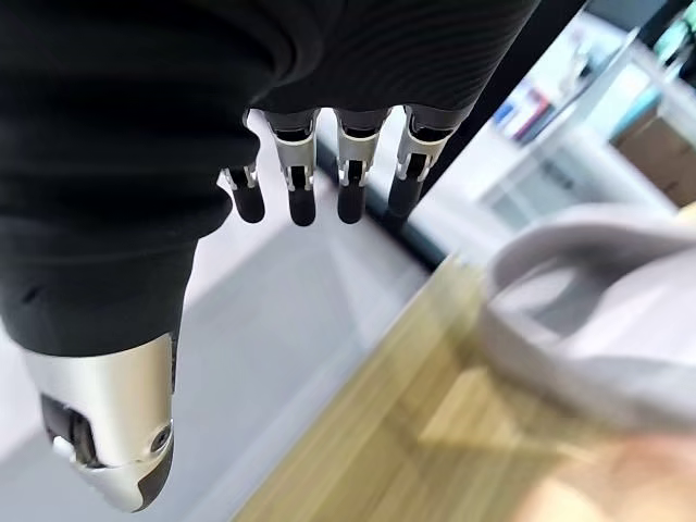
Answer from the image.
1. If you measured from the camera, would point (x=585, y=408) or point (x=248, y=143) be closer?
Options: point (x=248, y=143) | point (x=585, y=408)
point (x=248, y=143)
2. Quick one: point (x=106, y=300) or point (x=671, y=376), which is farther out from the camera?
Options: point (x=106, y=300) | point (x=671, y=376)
point (x=671, y=376)
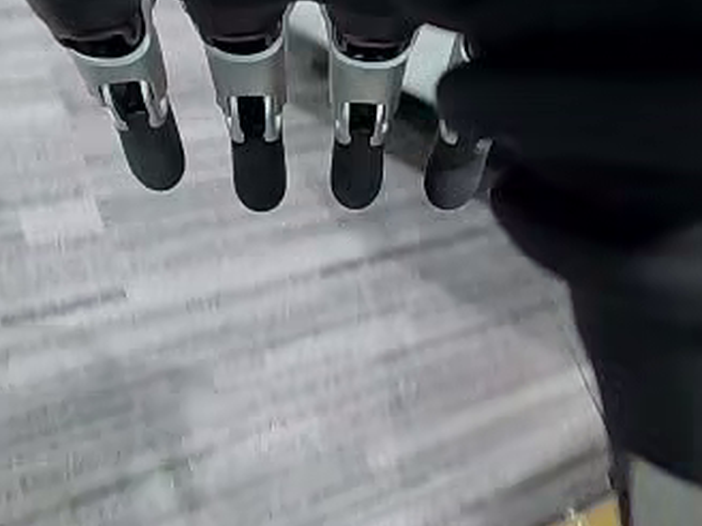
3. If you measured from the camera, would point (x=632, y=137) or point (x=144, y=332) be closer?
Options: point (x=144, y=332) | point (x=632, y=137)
point (x=632, y=137)
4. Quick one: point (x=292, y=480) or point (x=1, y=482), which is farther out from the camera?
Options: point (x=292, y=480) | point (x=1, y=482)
point (x=292, y=480)
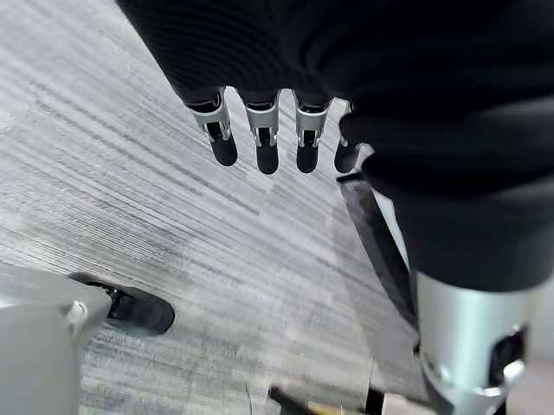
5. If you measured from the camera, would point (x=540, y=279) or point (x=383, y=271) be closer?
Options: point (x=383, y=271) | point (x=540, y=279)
point (x=540, y=279)
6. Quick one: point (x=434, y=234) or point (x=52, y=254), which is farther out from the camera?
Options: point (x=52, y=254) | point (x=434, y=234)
point (x=52, y=254)
